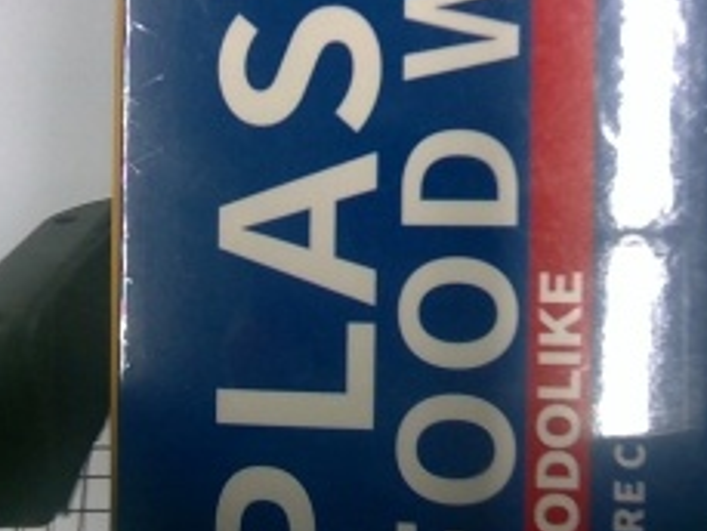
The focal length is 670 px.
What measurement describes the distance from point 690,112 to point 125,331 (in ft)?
0.214

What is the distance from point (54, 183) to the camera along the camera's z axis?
0.884 feet

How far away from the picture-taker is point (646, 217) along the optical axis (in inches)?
2.80

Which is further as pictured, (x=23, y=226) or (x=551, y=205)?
(x=23, y=226)

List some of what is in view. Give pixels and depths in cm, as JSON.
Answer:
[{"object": "box", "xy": [409, 273], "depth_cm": 7.2}]

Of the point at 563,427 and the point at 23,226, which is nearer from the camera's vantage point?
the point at 563,427

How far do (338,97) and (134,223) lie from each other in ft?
0.088

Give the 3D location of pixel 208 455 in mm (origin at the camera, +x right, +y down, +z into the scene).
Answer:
(-16, 21, 74)

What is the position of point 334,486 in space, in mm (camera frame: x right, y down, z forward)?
(-2, 24, 73)

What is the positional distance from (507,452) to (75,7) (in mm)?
273

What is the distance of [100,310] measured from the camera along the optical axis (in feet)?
0.284

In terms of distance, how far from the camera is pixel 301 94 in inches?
2.86

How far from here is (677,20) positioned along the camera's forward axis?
0.232ft

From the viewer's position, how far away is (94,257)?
0.086 meters

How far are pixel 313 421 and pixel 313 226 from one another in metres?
0.021

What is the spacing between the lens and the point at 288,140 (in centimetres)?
7.3

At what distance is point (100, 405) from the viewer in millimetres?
87
